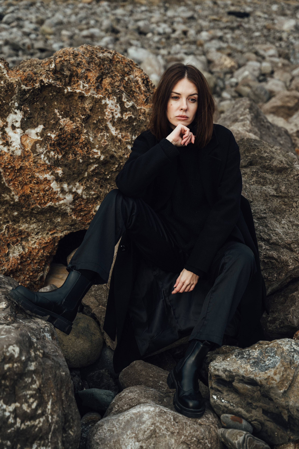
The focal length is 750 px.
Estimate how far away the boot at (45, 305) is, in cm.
267.0
